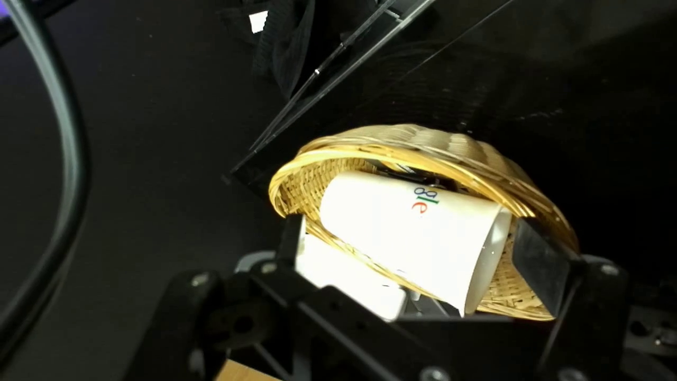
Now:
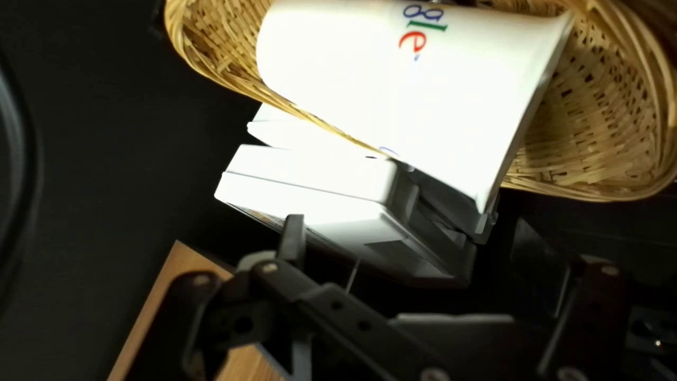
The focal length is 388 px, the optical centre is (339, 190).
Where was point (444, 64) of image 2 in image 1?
[437, 222]
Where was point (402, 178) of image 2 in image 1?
[409, 304]
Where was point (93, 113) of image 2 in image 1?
[166, 234]
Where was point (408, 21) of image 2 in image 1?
[417, 196]
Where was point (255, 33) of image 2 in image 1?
[317, 191]
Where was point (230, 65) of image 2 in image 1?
[298, 210]
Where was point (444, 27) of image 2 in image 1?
[437, 202]
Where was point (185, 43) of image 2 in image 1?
[277, 195]
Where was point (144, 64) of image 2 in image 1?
[212, 201]
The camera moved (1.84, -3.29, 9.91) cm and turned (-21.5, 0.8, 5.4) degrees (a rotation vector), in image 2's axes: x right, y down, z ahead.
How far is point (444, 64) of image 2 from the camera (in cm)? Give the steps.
Same point in image 1: (437, 222)
Lens distortion: small
Without the rotation = (437, 222) rotated by (21.5, -0.8, -5.4) degrees = (431, 64)
Disparity in x = 431 − 444 = -13 px
Pixels from centre = 431 − 339 = 92 px
Depth = (focal length × move right − pixels from centre × move ahead) ÷ disparity = (388 × 1.84 − 92 × 9.91) ÷ (-13) = (713.92 − 911.72) ÷ (-13) = -197.8 ÷ (-13) = 15.2 cm
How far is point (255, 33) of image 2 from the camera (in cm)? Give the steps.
Same point in image 1: (317, 191)
Lens distortion: small
Without the rotation = (317, 191) rotated by (21.5, -0.8, -5.4) degrees = (303, 41)
Disparity in x = 303 − 255 = 48 px
Pixels from centre = 303 − 339 = -36 px
Depth = (focal length × move right − pixels from centre × move ahead) ÷ disparity = (388 × 1.84 − (-36) × 9.91) ÷ 48 = (713.92 − (-356.76)) ÷ 48 = 1070.68 ÷ 48 = 22.3 cm
